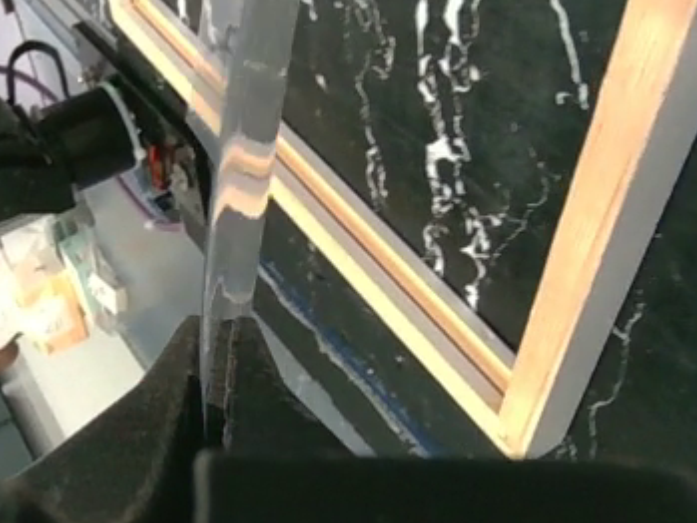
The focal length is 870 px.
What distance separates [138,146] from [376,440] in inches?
9.83

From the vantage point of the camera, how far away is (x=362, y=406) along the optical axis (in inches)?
18.63

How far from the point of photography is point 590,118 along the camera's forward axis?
0.236m

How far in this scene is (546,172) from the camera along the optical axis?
10.24 inches

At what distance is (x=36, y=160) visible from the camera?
52.1 cm

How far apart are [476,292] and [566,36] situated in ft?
0.385

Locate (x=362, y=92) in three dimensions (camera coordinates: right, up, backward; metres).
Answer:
(0.005, 0.064, -0.327)

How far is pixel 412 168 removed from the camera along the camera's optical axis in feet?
1.057

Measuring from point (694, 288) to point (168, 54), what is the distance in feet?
1.105

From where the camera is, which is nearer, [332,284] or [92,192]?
[332,284]

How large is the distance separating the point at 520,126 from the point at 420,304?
0.118 m

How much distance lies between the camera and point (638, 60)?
204mm

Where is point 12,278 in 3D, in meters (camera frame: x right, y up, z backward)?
(-0.426, -0.022, -1.061)

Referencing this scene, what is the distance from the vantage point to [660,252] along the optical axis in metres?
0.237

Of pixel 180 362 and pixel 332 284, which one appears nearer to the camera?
pixel 180 362

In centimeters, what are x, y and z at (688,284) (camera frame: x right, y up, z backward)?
(8.7, -0.6, -23.3)

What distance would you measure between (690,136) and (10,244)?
0.969m

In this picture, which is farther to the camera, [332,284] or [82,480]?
[332,284]

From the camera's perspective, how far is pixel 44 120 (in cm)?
54.4

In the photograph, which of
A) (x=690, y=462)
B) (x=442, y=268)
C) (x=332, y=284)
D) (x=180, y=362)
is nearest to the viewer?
(x=180, y=362)

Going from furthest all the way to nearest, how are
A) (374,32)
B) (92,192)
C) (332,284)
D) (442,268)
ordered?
(92,192)
(332,284)
(442,268)
(374,32)

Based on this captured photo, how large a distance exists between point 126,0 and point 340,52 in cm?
22.7

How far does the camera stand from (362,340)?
1.429ft
